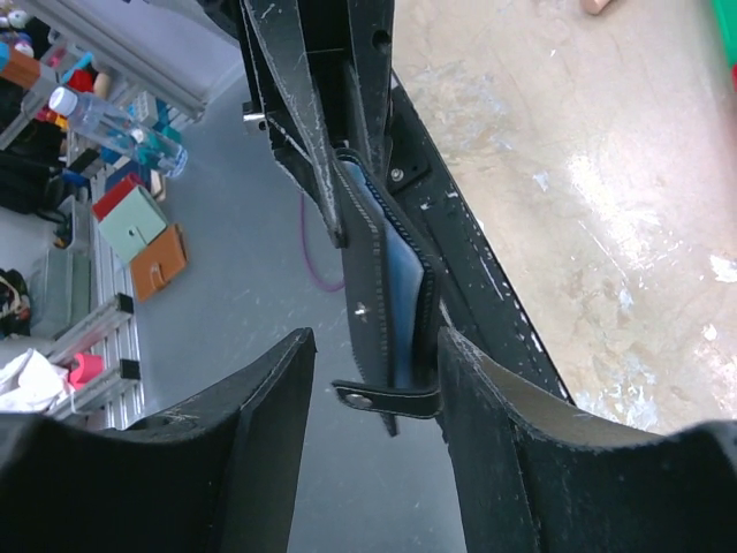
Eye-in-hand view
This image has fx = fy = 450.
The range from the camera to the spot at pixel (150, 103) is 75.4 cm.
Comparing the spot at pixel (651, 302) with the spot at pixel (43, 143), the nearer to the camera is the spot at pixel (651, 302).
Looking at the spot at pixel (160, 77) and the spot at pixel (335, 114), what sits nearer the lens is the spot at pixel (335, 114).
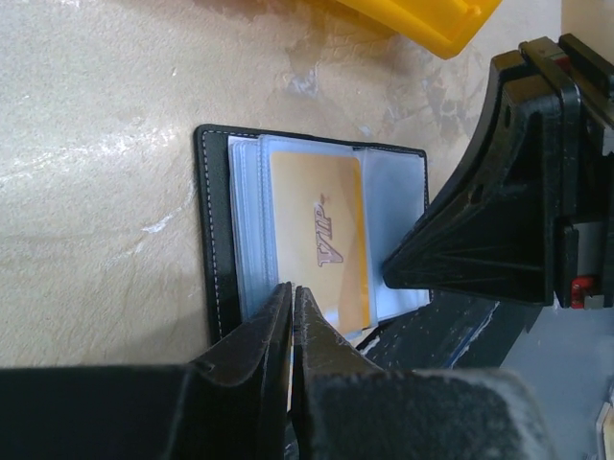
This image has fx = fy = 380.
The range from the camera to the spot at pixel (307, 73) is 18.4 cm.
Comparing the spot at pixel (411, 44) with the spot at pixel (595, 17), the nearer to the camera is the spot at pixel (595, 17).
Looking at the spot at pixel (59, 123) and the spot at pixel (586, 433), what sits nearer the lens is the spot at pixel (59, 123).
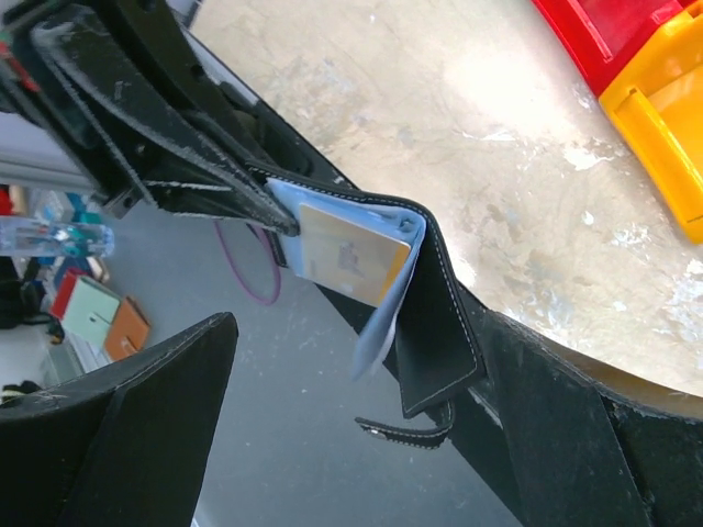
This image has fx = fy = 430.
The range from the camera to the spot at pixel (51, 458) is 6.2 cm.
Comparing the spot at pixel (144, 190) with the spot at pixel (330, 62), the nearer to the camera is the spot at pixel (144, 190).
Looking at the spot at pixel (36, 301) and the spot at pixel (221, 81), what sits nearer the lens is the spot at pixel (221, 81).
